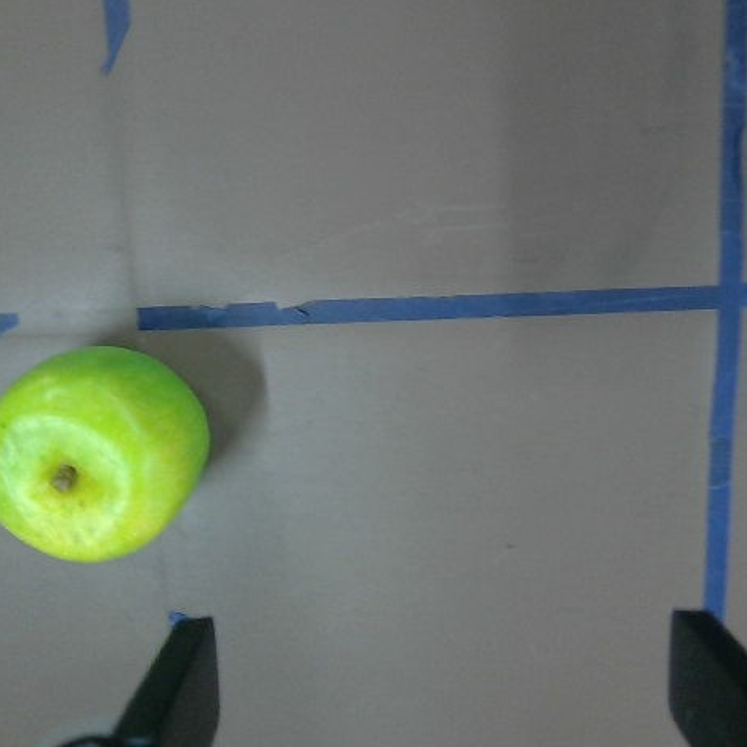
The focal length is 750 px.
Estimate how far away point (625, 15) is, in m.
0.288
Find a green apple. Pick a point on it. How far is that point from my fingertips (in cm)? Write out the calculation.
Where the fingertips would meet: at (438, 630), depth ≈ 16.0 cm
Green apple: at (93, 449), depth ≈ 26.8 cm
Ahead = object depth − fingertip depth = 26.8 − 16.0 = 10.8 cm
Right of the fingertips ≈ -11.6 cm
Down from the fingertips ≈ -2.6 cm
Distance = √(ahead² + right² + down²) = √(10.8² + (-11.6)² + (-2.6)²) = 16.1 cm
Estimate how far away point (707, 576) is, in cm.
33.7
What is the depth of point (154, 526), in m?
0.278
